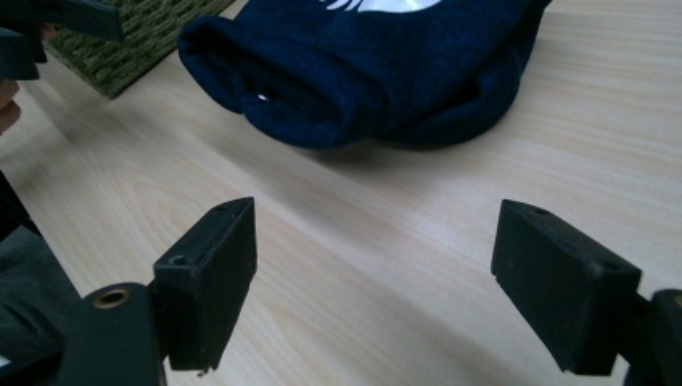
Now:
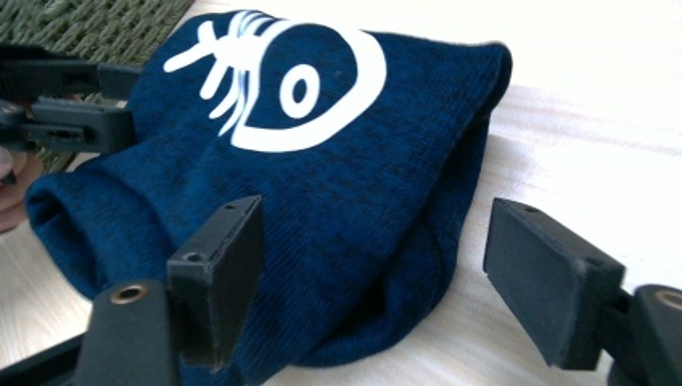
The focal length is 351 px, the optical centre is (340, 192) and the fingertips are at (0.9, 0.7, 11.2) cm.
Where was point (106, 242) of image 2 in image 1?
[270, 46]
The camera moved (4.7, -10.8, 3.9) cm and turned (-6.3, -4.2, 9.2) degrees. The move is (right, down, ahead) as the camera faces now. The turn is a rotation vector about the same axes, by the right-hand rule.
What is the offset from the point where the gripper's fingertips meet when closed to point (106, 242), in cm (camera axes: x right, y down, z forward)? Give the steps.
Same point in image 1: (270, 46)
Lens distortion: small
With the camera's turn undone = (270, 46) rotated by (6.3, 4.2, -9.2) degrees = (267, 13)
Parallax in y = 13 - 242 = -229 px
Pixels from centre = 13 - 192 = -179 px
Depth = (focal length × move down - pixels from centre × move ahead) / parallax = (351 × (-10.8) - (-179) × 3.9) / (-229) = (-3790.8 - (-698.1)) / (-229) = -3092.7 / (-229) = 13.5 cm
Right of the camera = (x - centre x) × depth / focal length = (106 - 340) × 13.5 / 351 = -9.0 cm
Down from the camera = (y - centre y) × depth / focal length = (242 - 192) × 13.5 / 351 = 1.9 cm
Offset = (right, down, depth) - fingertips = (-9.0, 1.9, 13.5) - (0.9, 0.7, 11.2) = (-9.9, 1.2, 2.3) cm
Between the fingers? no
